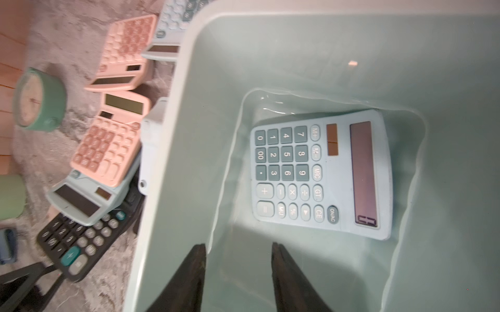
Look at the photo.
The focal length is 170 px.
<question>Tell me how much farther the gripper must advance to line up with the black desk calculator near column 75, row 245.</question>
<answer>11.5 cm</answer>
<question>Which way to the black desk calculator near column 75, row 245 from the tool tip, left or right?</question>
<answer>left</answer>
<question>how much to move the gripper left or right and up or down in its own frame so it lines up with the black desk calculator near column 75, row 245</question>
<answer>left by 25.2 cm, then down by 14.8 cm</answer>
